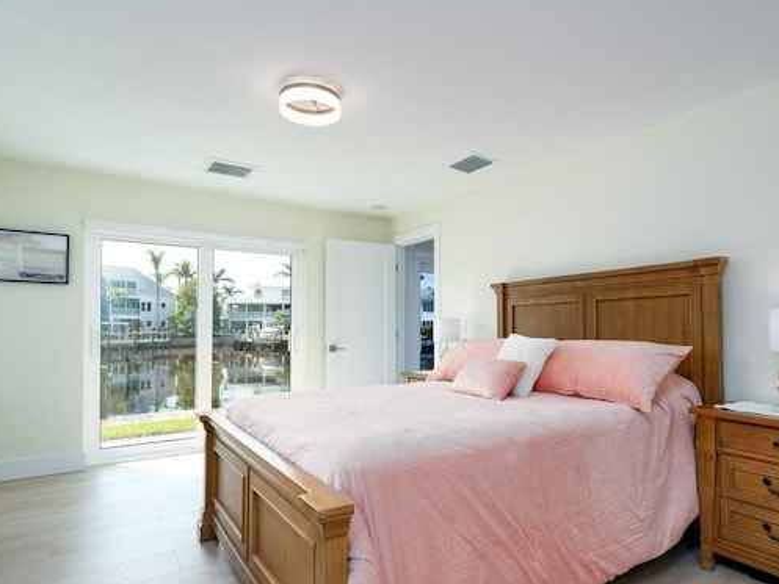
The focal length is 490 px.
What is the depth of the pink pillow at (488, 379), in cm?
260.7
